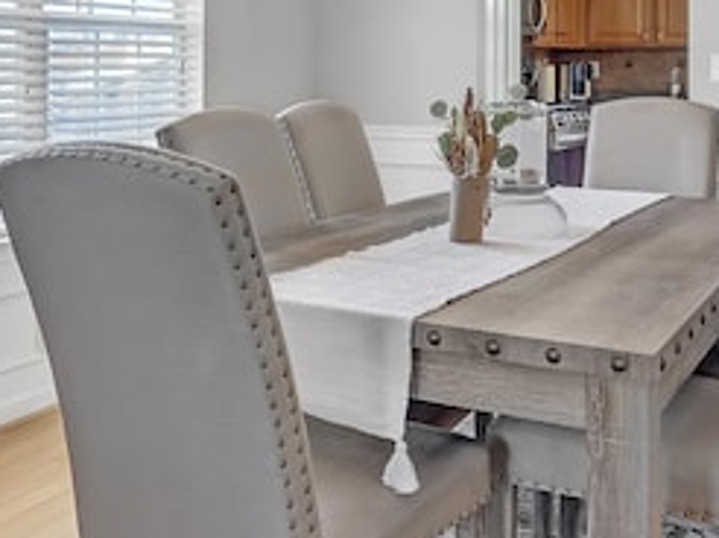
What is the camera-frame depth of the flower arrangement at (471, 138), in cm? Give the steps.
Edge pixels: (430, 113), (523, 113)
True size across the line of sight ≈ 21.7 cm
Apparent size = 523 − 430 = 93 px
Focal length ≈ 1000 px
Distance from the camera = focal length × true size / apparent size = 1000 × 21.7 / 93 = 233.3 cm
